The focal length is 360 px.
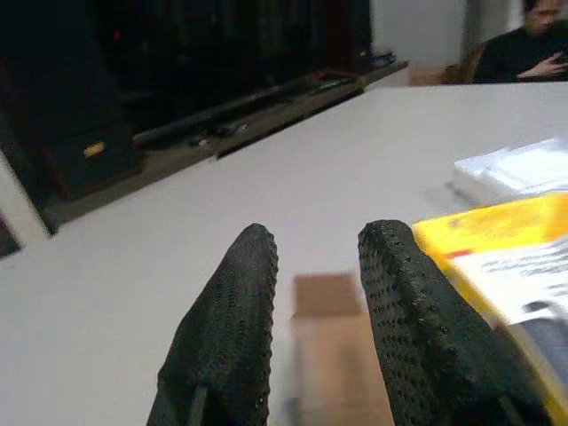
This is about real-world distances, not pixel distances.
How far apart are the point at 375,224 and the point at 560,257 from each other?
0.189 metres

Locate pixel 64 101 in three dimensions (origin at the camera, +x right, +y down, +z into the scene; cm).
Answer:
(-55.0, -27.9, 88.3)

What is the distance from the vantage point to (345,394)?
204 mm

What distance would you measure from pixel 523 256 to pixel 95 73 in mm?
1016

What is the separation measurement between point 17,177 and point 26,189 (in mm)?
36

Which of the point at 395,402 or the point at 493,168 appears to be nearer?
the point at 395,402

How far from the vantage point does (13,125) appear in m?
0.893

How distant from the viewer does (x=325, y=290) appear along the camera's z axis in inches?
9.22

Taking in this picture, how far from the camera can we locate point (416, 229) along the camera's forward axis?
25.6 cm

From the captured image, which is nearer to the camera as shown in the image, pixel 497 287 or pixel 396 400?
pixel 396 400

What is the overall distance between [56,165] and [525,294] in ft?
3.334

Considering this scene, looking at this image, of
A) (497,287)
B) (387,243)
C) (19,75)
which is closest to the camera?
(387,243)

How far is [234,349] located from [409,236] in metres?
0.050

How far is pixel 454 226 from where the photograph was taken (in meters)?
0.248

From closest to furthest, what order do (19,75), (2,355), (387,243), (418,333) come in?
(418,333), (387,243), (2,355), (19,75)

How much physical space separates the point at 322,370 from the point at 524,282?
0.429 ft

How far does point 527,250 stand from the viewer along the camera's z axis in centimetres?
22.5

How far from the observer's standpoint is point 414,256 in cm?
7.5

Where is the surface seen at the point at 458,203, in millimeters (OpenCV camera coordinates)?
(191, -11, 393)

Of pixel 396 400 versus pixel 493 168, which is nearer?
pixel 396 400

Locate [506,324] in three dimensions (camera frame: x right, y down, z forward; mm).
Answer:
(104, 52, 168)

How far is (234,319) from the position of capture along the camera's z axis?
6.3cm

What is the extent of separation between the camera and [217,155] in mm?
1167
